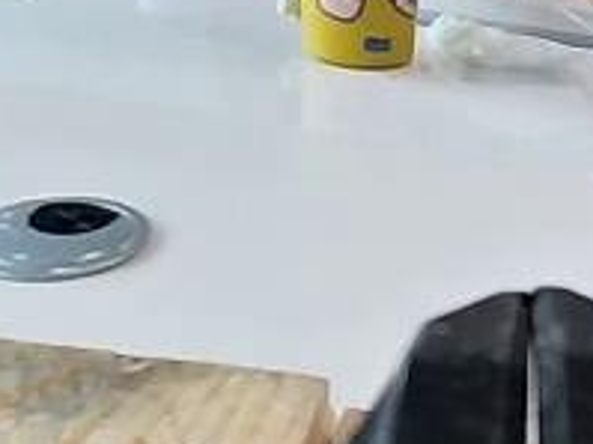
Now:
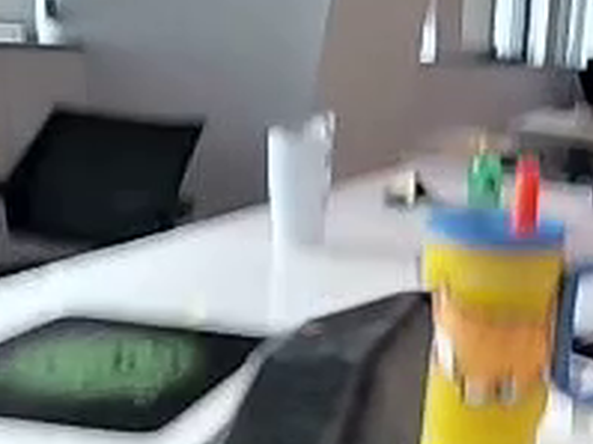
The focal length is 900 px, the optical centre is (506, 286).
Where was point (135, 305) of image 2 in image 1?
out of view
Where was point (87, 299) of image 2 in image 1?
out of view
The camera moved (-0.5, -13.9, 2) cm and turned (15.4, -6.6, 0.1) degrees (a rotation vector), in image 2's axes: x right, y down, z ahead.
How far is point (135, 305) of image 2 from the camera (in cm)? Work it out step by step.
Same point in image 1: out of view, so can't triangulate
Estimated depth: about 94.1 cm
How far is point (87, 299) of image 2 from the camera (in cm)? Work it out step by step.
Same point in image 1: out of view, so can't triangulate
Estimated depth: about 95.1 cm
